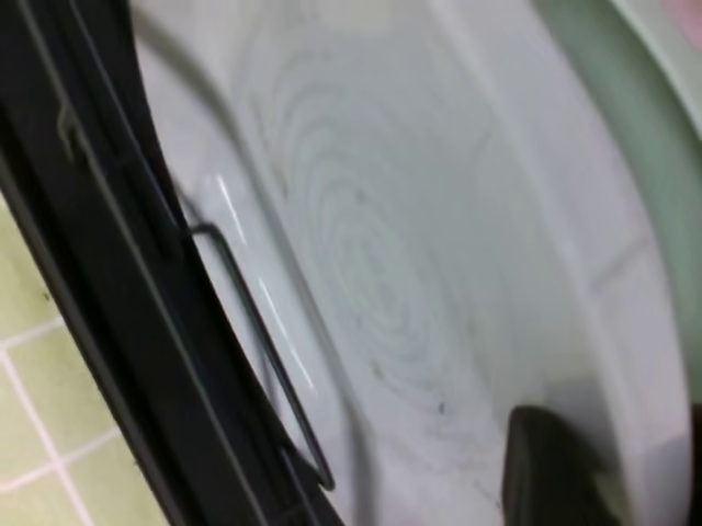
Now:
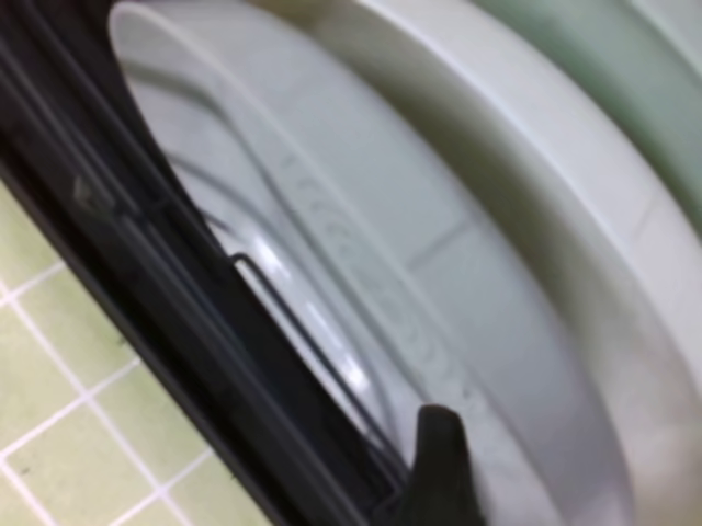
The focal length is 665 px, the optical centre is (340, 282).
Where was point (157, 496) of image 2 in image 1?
[53, 468]
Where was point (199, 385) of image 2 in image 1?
[123, 359]
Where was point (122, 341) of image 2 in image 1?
[48, 295]
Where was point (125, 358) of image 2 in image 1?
[48, 315]
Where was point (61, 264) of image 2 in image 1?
[2, 201]
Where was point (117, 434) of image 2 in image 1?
[22, 394]
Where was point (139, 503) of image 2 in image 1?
[30, 472]
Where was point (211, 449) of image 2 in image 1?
[119, 429]
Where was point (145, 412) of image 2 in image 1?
[58, 377]
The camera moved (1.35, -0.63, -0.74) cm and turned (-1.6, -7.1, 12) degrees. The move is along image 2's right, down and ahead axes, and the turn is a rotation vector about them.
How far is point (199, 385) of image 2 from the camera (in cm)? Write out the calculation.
In image 1: (123, 359)
Lens distortion: small
Corrected for the turn = (123, 359) rotated by (1.6, 7.1, -12) degrees = (229, 372)
Shift in x = 229 - 199 = 30 px
Pixels from centre = 229 - 340 = -111 px
Depth = (focal length * move right - pixels from centre * move ahead) / shift = (665 * 1.35 - (-111) * (-0.74)) / 30 = (897.75 - 82.14) / 30 = 815.61 / 30 = 27.2 cm
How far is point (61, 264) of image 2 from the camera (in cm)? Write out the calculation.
In image 1: (2, 201)
Lens distortion: small
Corrected for the turn = (2, 201) rotated by (1.6, 7.1, -12) degrees = (88, 247)
Shift in x = 88 - 61 = 27 px
Pixels from centre = 88 - 340 = -252 px
Depth = (focal length * move right - pixels from centre * move ahead) / shift = (665 * 1.35 - (-252) * (-0.74)) / 27 = (897.75 - 186.48) / 27 = 711.27 / 27 = 26.3 cm
